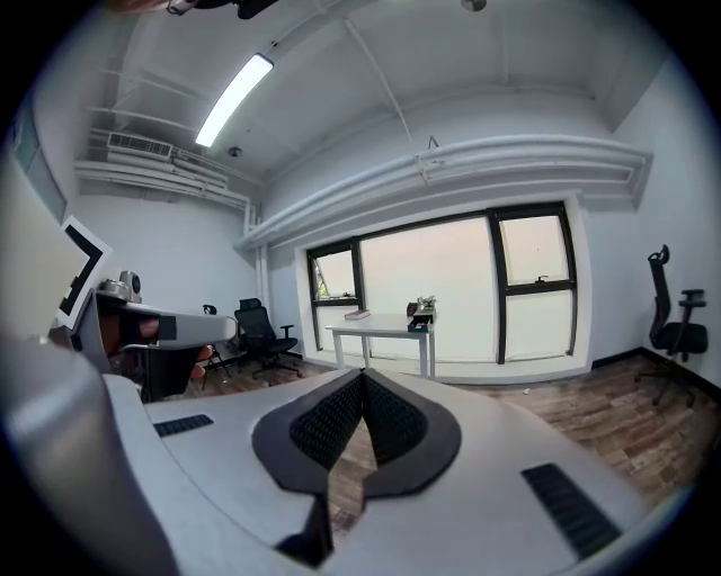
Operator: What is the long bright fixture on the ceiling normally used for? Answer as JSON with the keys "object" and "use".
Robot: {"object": "ceiling light", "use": "lighting up the room"}
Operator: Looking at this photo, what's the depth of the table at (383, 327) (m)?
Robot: 1.25
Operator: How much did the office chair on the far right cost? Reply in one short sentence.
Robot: The photo can't tell us what that chair cost.
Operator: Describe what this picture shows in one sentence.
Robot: A wide fisheye view past a gripper's black jaws shows a white-walled room with a wood-look floor, a white table by a large window, black office chairs and pipes running along the walls.
